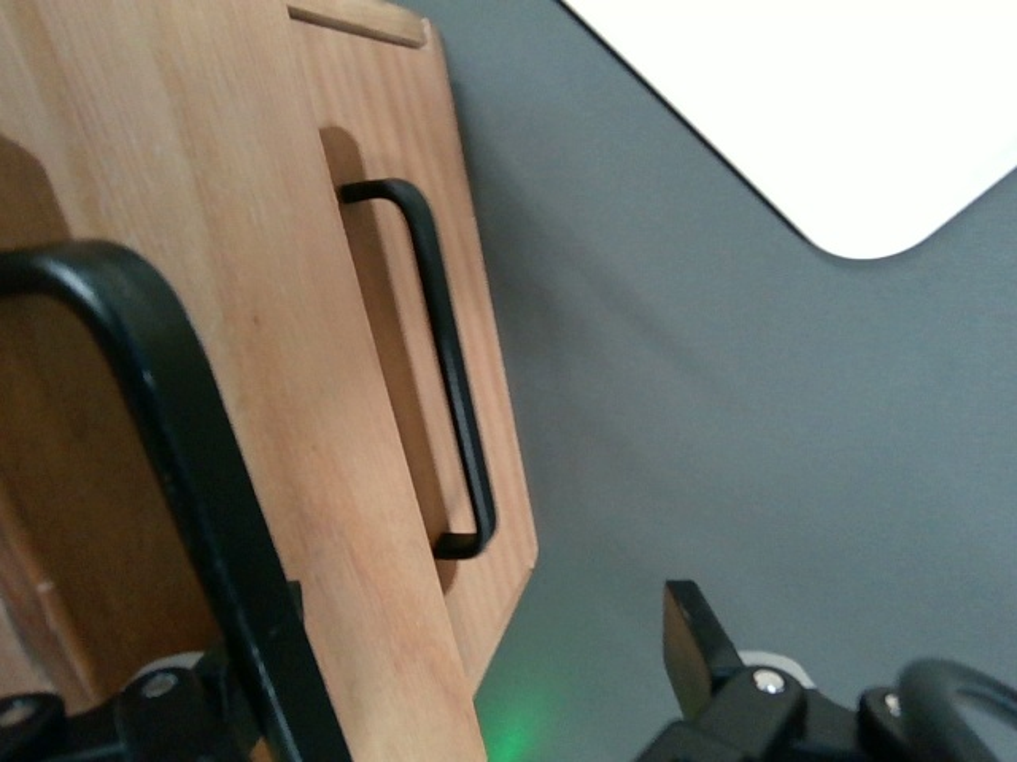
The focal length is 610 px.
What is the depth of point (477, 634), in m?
0.326
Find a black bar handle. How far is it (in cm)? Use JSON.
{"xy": [129, 308], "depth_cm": 9.3}
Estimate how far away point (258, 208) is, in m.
0.153
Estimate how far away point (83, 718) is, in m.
0.096
